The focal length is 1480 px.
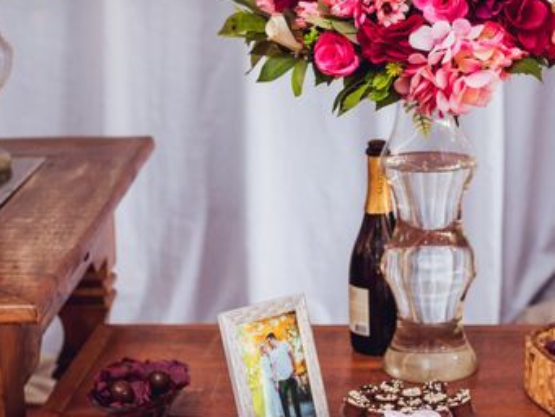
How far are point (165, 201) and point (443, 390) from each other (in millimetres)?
1695

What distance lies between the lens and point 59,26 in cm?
324

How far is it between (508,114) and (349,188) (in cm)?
39

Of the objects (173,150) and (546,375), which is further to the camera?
(173,150)

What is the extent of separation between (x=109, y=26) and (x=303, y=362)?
1.72 metres

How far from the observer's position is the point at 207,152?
10.7ft

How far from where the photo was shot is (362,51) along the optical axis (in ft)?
5.07

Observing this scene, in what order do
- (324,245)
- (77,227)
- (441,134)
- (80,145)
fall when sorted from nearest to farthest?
(441,134)
(77,227)
(80,145)
(324,245)

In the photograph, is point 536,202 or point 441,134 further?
point 536,202

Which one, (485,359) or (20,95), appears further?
(20,95)

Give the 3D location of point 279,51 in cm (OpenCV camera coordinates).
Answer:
(0, -17, 160)

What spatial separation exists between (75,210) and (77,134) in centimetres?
128

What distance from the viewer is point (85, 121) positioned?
129 inches

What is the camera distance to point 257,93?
123 inches

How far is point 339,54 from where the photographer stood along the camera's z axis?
152cm

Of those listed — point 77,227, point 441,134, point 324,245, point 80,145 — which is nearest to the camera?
point 441,134

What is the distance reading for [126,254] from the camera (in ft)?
10.8

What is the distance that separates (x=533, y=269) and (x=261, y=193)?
646mm

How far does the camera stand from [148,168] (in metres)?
3.26

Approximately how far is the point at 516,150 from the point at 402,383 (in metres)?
1.65

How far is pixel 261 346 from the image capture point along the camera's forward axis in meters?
1.57

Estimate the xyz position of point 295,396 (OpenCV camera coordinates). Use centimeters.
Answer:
(2, 20, 158)

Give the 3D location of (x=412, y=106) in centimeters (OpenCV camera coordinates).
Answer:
(14, -11, 158)
